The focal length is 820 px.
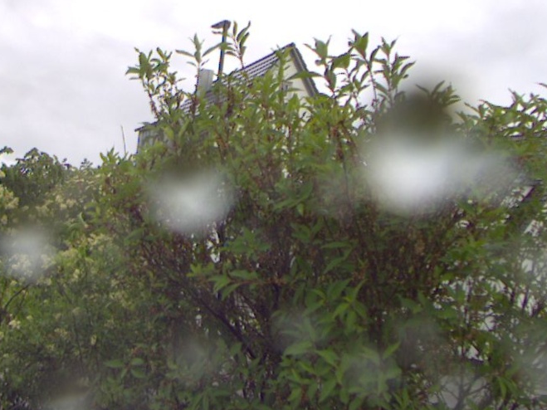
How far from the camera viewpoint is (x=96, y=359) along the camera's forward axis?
10.5ft

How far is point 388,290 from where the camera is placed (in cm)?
216

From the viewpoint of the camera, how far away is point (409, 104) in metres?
2.27

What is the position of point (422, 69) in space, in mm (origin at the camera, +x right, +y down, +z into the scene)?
(398, -359, 2458)

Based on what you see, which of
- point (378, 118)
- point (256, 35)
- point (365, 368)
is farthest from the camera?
point (256, 35)

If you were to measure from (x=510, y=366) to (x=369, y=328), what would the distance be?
62 cm

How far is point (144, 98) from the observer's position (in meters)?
2.65

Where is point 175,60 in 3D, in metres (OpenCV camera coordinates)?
(-0.31, -0.44, 2.60)

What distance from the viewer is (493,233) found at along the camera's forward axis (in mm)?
2065

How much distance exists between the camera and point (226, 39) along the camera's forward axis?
2.52 meters

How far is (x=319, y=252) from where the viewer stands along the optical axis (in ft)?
7.28

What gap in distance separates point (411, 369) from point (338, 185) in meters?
0.55

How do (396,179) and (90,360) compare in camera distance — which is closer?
(396,179)

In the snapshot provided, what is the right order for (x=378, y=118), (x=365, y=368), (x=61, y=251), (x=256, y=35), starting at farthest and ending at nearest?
(x=61, y=251) > (x=256, y=35) > (x=378, y=118) > (x=365, y=368)

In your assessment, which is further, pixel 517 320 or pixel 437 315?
pixel 517 320

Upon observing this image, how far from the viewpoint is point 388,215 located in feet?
7.04

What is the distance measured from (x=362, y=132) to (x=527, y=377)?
2.58 ft

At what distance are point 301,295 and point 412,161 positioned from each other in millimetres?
422

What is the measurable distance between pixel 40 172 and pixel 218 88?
36.6 metres

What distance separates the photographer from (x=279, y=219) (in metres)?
2.35

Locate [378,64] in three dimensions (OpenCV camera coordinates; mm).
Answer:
(257, -348, 2272)

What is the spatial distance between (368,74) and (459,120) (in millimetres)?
417

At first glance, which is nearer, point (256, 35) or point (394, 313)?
point (394, 313)
